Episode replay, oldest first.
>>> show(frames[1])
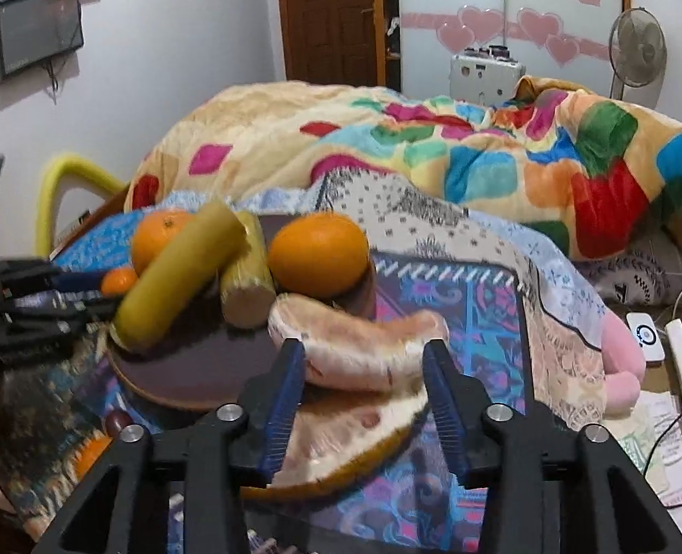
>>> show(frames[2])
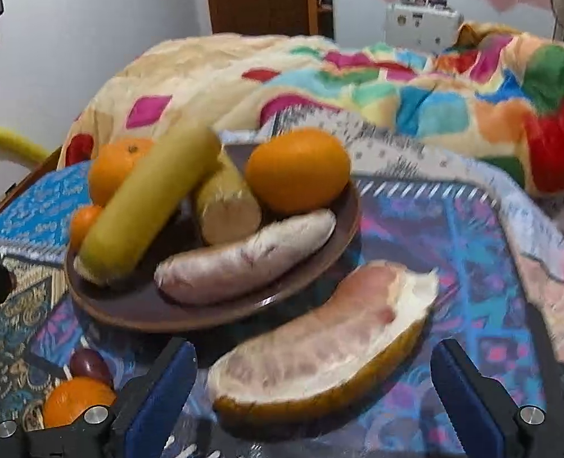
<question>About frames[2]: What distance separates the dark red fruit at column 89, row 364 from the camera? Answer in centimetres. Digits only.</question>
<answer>13.4</answer>
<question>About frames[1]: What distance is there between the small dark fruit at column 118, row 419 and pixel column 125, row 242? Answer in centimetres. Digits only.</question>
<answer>25.6</answer>
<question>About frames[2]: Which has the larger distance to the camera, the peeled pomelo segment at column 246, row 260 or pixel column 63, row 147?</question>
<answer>pixel column 63, row 147</answer>
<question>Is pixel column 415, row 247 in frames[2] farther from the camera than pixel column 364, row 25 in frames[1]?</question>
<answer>No.</answer>
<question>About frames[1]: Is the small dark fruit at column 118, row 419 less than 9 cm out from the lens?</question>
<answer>No.</answer>
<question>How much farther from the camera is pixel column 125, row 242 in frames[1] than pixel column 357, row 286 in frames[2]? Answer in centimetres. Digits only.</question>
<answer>17.3</answer>
